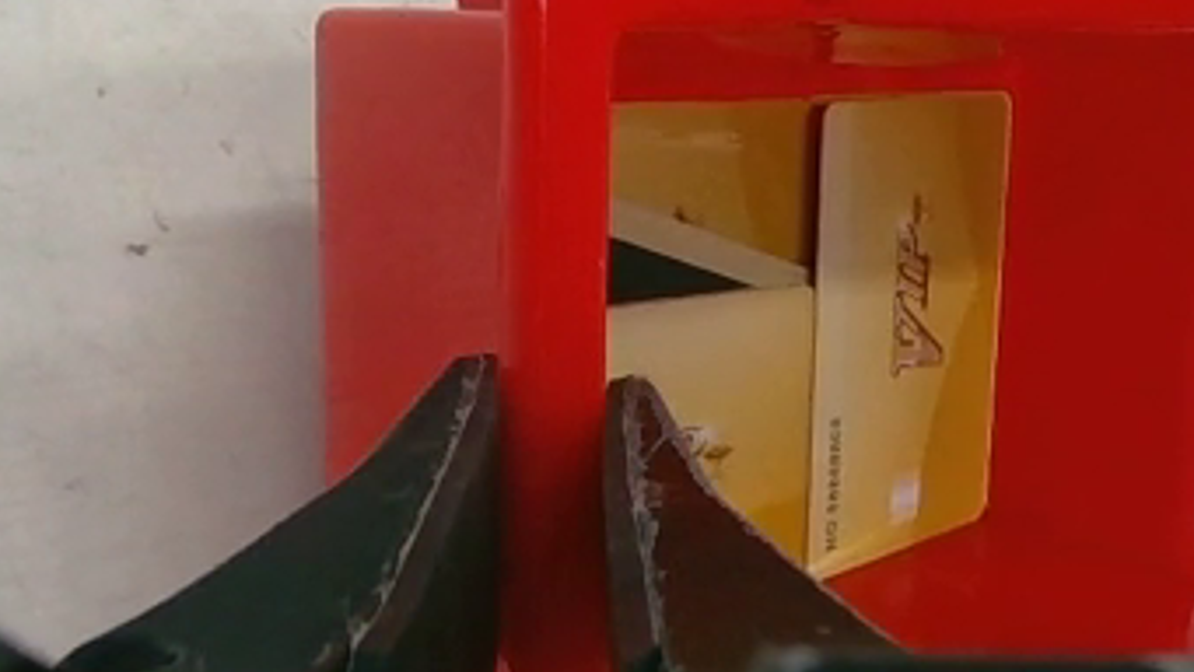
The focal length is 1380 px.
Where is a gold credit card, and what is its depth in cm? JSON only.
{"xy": [912, 173], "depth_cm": 24.9}
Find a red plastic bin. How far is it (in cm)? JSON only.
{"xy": [460, 120], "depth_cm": 16.6}
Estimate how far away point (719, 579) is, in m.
0.089
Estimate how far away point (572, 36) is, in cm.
12.6
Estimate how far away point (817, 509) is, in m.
0.242
